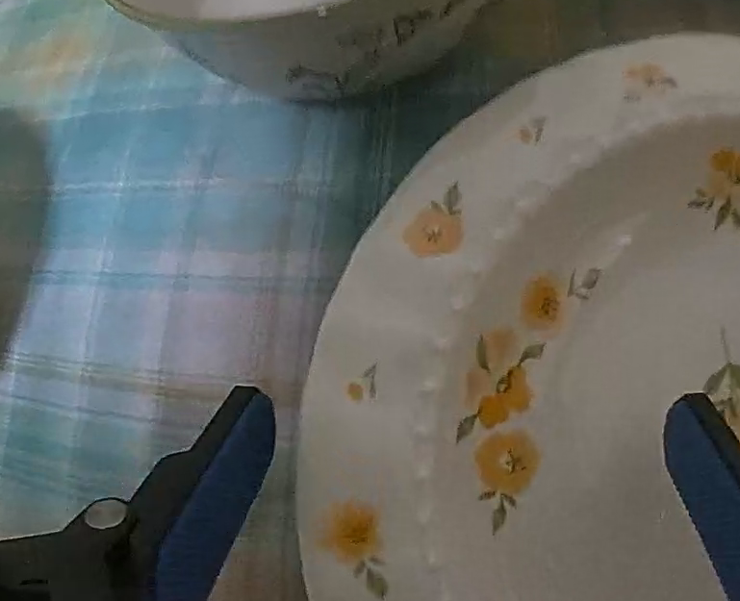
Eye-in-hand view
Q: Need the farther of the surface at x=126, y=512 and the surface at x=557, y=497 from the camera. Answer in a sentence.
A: I think the surface at x=557, y=497.
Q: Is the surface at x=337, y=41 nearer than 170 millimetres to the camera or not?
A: yep
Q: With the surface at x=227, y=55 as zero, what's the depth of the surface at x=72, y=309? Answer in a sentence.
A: The surface at x=72, y=309 is farther by 53 millimetres.
